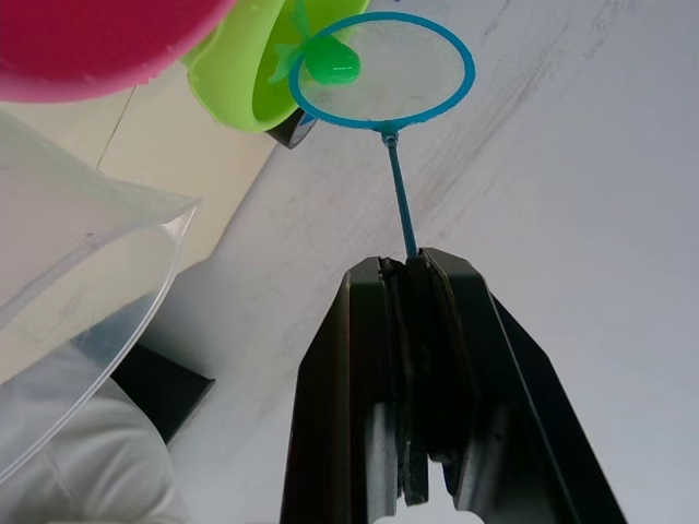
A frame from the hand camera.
Question: how far is point (480,192) from point (483,300) in real life
Answer: around 60.2 centimeters

Question: Could you work out the distance between point (247,353) and the green fish @ (327,59)?
Answer: around 69.7 centimeters

